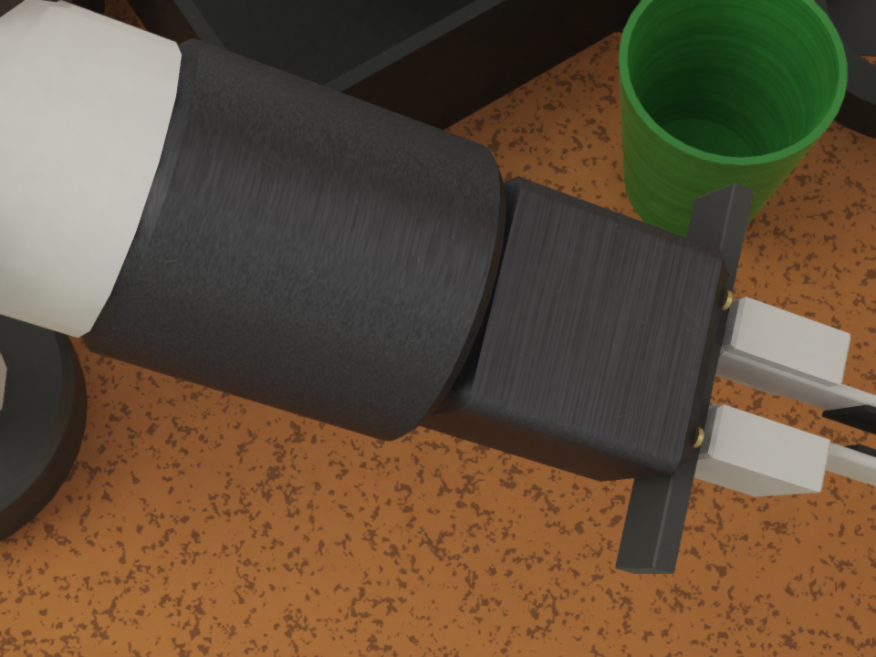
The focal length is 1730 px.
Question: I want the depth gap: how far behind the point at (190,324) is the cup @ (722,99)?
A. 555 mm
B. 341 mm
Answer: B.

Question: Where along the depth axis is the point at (780,7), counting from the camera?
A. 644 mm
B. 1095 mm
Answer: A.

Question: What is the Euclidean distance between the point at (129,172) and the cup @ (722,99)?
A. 55 mm
B. 106 mm
C. 206 mm
D. 399 mm
Answer: D.

Question: Identify whichever of the point at (264,16) and the point at (129,172) lies farther from the camera.
A. the point at (264,16)
B. the point at (129,172)
Answer: A.

Question: The point at (568,42): how much farther than the point at (312,313)?
A. 353 mm
B. 41 mm
C. 172 mm
D. 84 mm
Answer: A.

